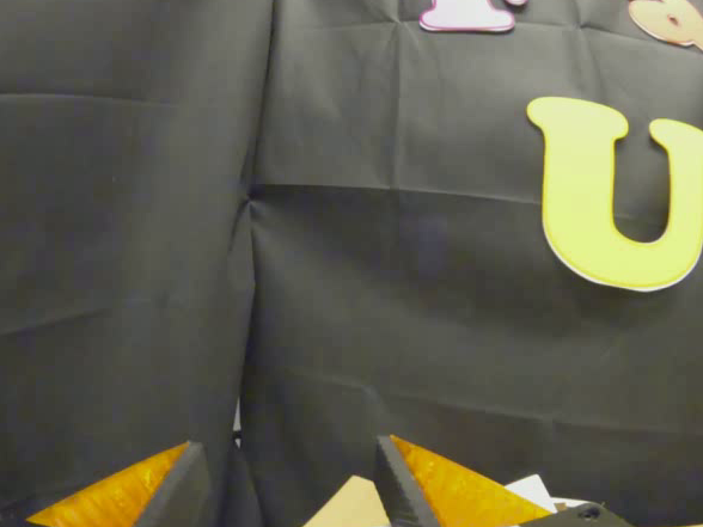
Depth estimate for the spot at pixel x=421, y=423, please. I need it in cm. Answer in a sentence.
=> The estimated depth of the spot at pixel x=421, y=423 from the camera is 65.9 cm.
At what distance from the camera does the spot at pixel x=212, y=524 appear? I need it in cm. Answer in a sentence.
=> Looking through the camera, the spot at pixel x=212, y=524 is about 69.8 cm away.
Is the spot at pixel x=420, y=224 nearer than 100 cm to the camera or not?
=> yes
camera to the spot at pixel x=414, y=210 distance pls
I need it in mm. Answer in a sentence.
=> The spot at pixel x=414, y=210 sits 640 mm from the camera.
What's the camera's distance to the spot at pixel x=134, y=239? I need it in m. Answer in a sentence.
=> Relative to the camera, the spot at pixel x=134, y=239 sits at a depth of 0.531 m.
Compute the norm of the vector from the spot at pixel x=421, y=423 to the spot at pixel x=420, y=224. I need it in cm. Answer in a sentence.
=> The real-world distance between the spot at pixel x=421, y=423 and the spot at pixel x=420, y=224 is approximately 41.6 cm.
